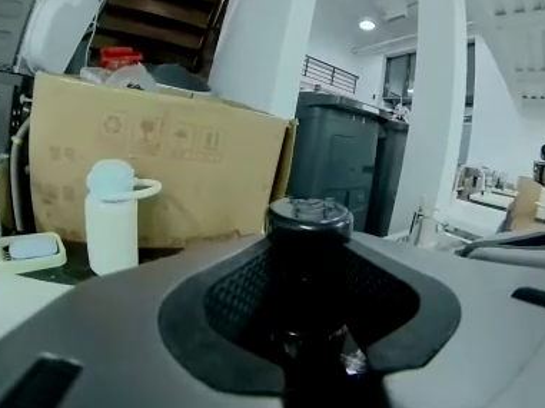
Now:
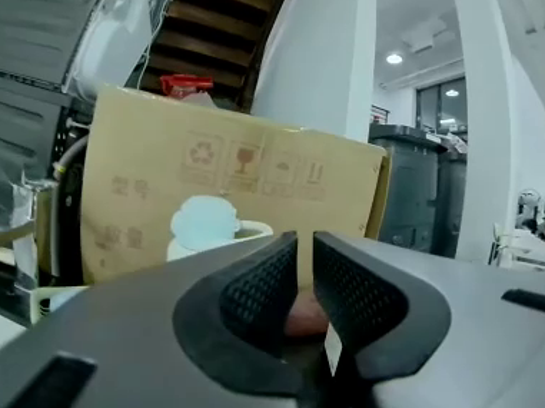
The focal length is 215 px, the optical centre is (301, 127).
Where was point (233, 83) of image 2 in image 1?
[191, 44]
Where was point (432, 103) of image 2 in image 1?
[401, 72]
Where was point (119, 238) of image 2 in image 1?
[58, 194]
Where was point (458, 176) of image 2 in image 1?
[401, 146]
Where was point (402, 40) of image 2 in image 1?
[376, 7]
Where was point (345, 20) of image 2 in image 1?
out of view
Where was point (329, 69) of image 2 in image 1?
[268, 38]
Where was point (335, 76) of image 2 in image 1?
[271, 45]
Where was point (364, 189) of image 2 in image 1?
[264, 156]
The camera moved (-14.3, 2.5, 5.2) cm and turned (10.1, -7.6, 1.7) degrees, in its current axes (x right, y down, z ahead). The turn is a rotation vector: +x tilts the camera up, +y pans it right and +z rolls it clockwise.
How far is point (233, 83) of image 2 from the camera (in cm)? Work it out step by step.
Same point in image 1: (191, 44)
Lens distortion: too large to triangulate
Estimated depth: about 213.5 cm
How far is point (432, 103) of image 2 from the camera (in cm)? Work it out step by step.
Same point in image 1: (401, 72)
Lens distortion: too large to triangulate
Estimated depth: about 685.6 cm
